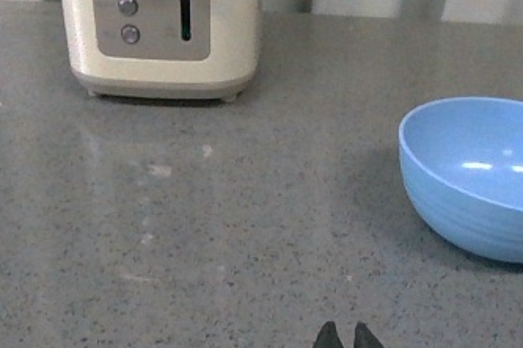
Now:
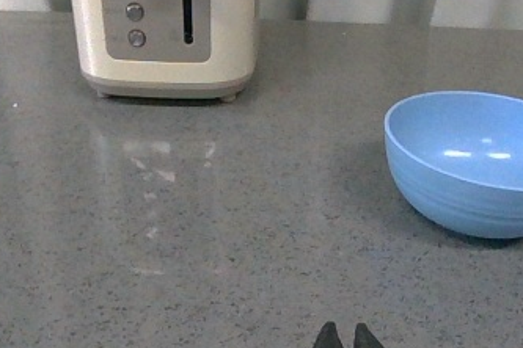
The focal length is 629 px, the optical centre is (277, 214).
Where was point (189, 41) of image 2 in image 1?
[186, 38]
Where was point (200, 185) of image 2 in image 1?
[196, 197]
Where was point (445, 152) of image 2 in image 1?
[463, 164]
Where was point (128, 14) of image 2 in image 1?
[120, 8]
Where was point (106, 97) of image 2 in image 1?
[97, 97]
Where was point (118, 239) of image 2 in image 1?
[106, 258]
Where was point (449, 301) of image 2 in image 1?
[470, 335]
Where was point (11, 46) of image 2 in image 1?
out of view
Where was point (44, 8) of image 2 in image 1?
out of view
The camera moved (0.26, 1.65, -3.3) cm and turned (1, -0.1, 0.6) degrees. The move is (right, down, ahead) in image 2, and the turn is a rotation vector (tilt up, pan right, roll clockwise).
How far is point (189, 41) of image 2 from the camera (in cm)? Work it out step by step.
In image 1: (186, 38)
Lens distortion: small
Corrected for the turn = (186, 38) rotated by (-1, 0.1, -0.6) degrees = (186, 51)
Shift in y = 51 − 41 = 10 px
Pixels from centre = 51 − 214 = -163 px
Depth = (focal length × move down − pixels from centre × move ahead) / shift = (629 × 1.65 − (-163) × (-3.3)) / 10 = (1037.85 − 537.9) / 10 = 499.95 / 10 = 50.0 cm
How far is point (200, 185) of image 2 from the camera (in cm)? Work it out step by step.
In image 1: (196, 197)
Lens distortion: small
Corrected for the turn = (196, 197) rotated by (-1, 0.1, -0.6) degrees = (197, 209)
Shift in y = 209 − 185 = 24 px
Pixels from centre = 209 − 214 = -5 px
Depth = (focal length × move down − pixels from centre × move ahead) / shift = (629 × 1.65 − (-5) × (-3.3)) / 24 = (1037.85 − 16.5) / 24 = 1021.35 / 24 = 42.6 cm
